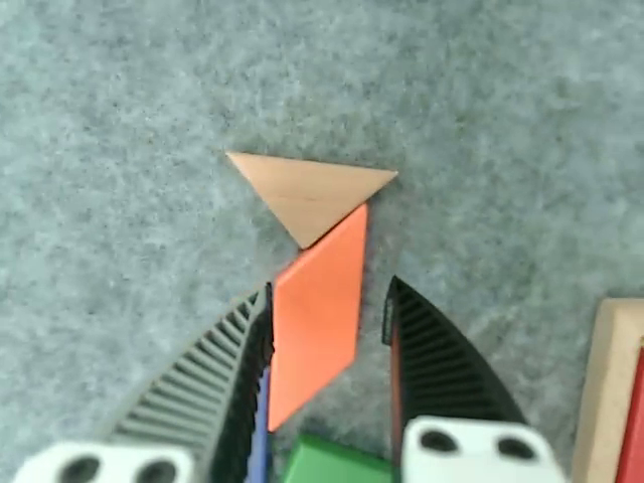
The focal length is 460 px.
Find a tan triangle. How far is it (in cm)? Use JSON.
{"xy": [309, 195], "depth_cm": 12.6}
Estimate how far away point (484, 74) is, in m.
0.127
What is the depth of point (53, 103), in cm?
12.3
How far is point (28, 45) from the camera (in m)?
0.121
